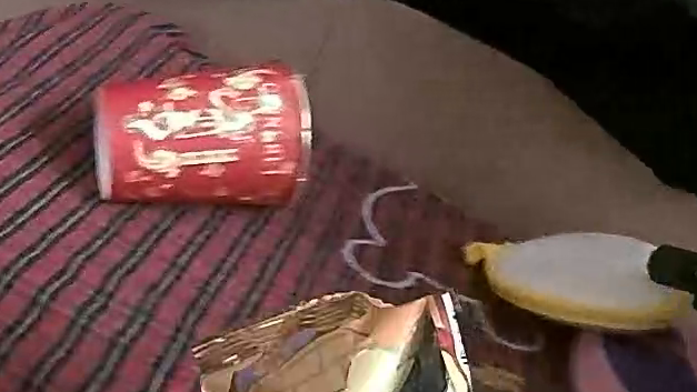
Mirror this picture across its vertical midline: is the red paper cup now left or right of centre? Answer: Right
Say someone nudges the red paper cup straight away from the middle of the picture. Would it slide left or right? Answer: Left
